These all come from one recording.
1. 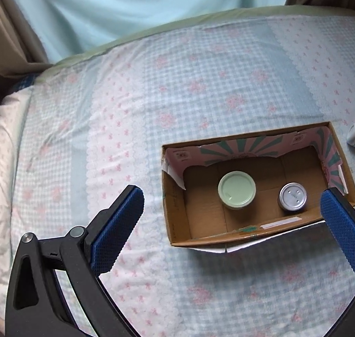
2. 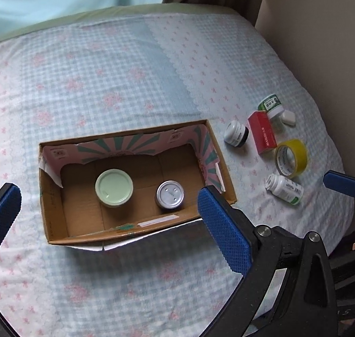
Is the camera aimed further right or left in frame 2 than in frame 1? Right
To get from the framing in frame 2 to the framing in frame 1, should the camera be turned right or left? Left
